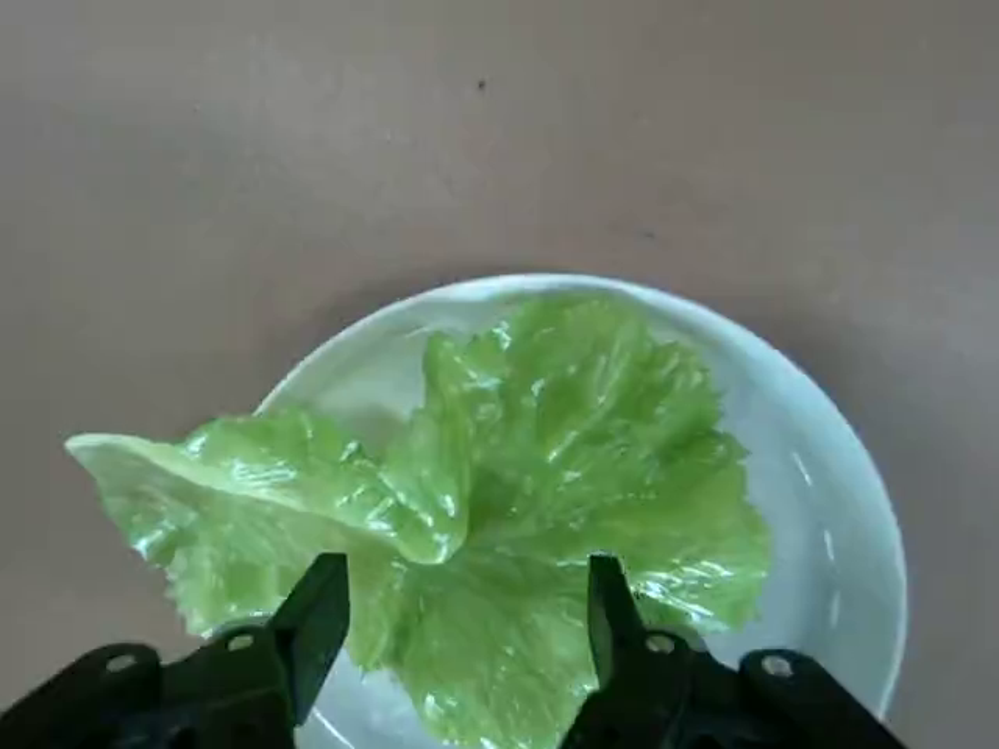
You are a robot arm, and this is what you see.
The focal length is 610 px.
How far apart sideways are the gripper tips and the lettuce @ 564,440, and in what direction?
right: 2.3 cm
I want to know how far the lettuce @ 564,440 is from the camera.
14.5 cm
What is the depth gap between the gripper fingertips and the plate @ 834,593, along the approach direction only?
1.1 cm
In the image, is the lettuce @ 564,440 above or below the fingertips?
above
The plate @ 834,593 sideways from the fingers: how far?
right: 10.0 cm
